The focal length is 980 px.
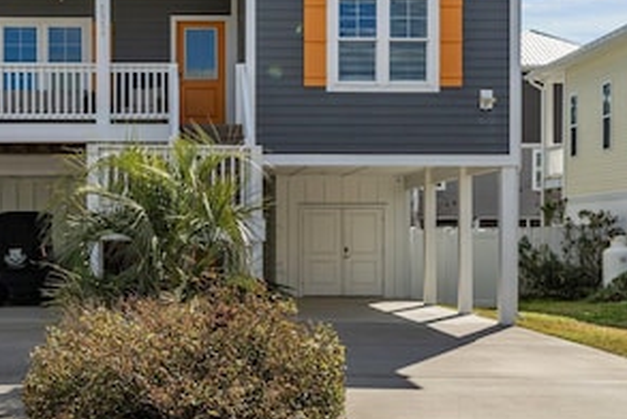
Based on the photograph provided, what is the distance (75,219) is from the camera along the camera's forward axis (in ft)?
30.8

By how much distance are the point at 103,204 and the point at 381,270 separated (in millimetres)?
12454

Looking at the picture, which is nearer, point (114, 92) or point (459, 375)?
point (459, 375)

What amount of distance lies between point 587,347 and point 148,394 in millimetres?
8640

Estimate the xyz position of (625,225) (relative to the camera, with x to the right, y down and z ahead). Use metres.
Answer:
(7.19, 0.40, 23.95)

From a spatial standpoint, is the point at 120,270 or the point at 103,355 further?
the point at 120,270

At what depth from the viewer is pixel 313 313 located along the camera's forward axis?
57.5ft

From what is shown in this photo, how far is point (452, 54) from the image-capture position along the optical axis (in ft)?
51.7

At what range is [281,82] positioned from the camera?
15450 millimetres

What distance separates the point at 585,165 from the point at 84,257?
63.2ft

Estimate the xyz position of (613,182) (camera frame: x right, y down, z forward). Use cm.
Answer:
(710, -62, 2470)

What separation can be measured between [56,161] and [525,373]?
31.8 ft

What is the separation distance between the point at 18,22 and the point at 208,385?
13357mm

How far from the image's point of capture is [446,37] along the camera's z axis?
15.8m

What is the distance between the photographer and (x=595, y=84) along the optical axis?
85.5 ft

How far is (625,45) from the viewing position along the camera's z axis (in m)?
24.4

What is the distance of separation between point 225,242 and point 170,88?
651cm

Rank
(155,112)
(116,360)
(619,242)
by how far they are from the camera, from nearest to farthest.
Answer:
(116,360) < (155,112) < (619,242)

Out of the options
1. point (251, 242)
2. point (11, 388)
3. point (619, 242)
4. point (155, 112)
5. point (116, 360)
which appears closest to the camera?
point (116, 360)

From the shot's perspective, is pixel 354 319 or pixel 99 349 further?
pixel 354 319

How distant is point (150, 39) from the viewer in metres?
17.9

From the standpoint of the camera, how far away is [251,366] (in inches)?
254

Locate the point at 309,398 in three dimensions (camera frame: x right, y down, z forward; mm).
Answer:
(-31, 1221, 6306)
